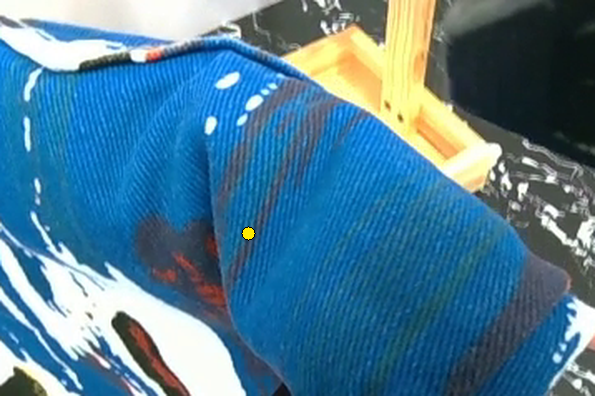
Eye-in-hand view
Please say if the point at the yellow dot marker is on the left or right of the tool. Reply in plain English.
I'm going with left.
